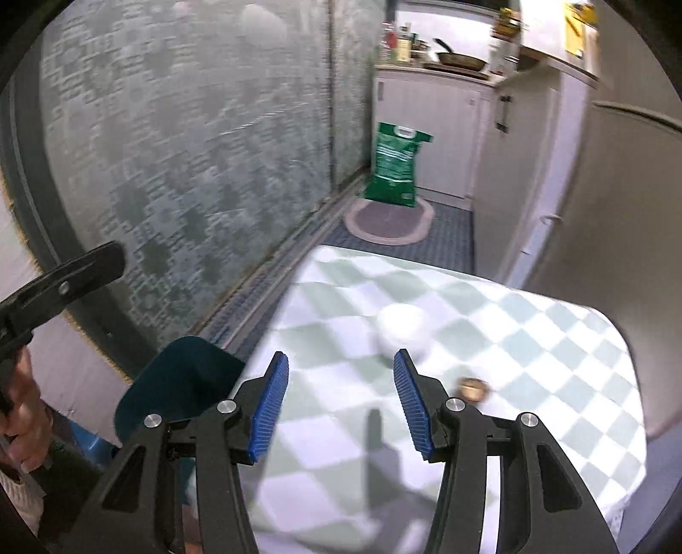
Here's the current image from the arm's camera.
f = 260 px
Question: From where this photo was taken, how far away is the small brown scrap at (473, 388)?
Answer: Roughly 5.2 in

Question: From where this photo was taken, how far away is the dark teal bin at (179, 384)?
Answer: Roughly 14.8 in

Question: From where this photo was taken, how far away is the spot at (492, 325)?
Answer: Roughly 6.6 in

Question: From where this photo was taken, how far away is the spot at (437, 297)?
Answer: Roughly 7.3 in

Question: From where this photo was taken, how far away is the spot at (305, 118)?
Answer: Roughly 26.9 in

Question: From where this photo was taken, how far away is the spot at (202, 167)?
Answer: Roughly 16.8 in

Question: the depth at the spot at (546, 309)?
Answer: Roughly 6.7 in

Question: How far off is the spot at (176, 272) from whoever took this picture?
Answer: Roughly 17.7 in

